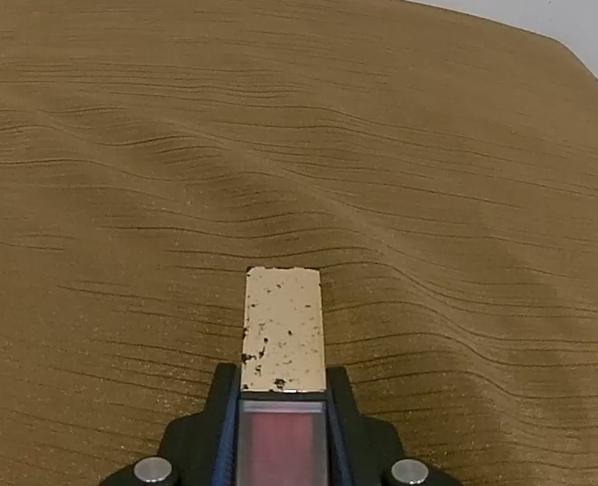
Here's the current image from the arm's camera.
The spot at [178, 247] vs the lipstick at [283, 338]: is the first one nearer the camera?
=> No.
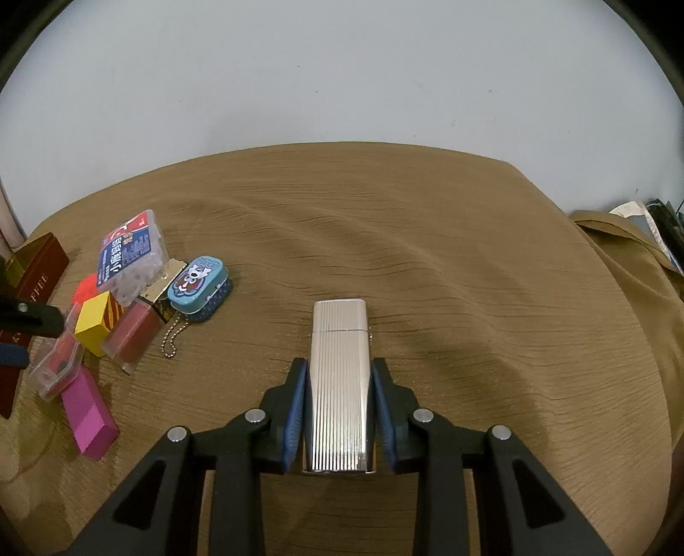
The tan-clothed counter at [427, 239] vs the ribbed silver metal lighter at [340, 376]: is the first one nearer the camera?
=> No.
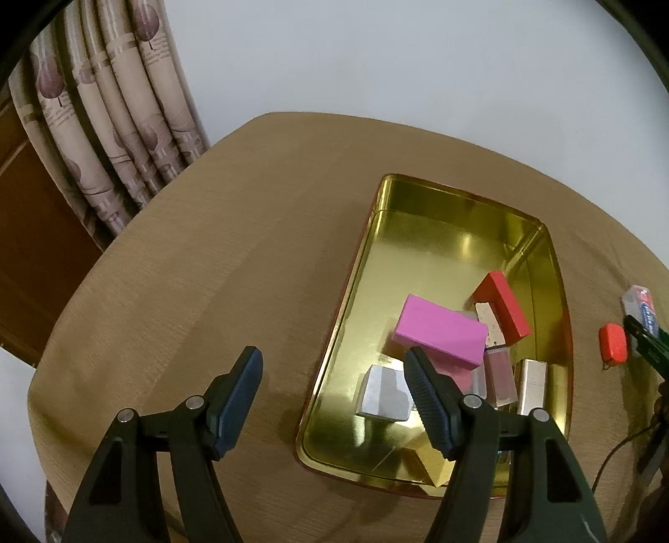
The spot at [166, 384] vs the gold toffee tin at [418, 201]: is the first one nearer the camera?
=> Yes.
